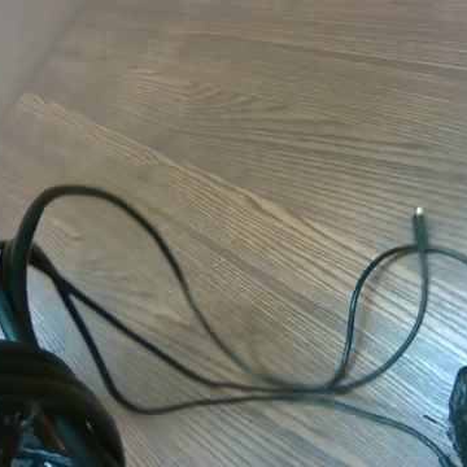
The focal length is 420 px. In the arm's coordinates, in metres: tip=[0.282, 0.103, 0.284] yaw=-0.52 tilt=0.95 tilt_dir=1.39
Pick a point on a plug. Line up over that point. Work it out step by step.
Plug: at (419, 217)
Where the gripper would land: (407, 419)
Offset right in the image ≈ 0.037 m
Offset up in the image ≈ 0.175 m
Image right, in the arm's axes = (cos(yaw), sin(yaw)) = (cos(-0.52), sin(-0.52)) = (0.868, -0.497)
Image up, in the arm's axes = (-sin(yaw), cos(yaw)) = (0.497, 0.868)
Move = offset right × image right + offset up × image up = 0.037 × (0.868, -0.497) + 0.175 × (0.497, 0.868) = (0.119, 0.134) m
Goal = tip + move = (0.282, 0.103) + (0.119, 0.134) = (0.401, 0.237) m
Length of the move = √(0.119² + 0.134²) = 0.179 m
Lined up before moving (within 0.02 m)? 0.179 ≥ 0.02, so no
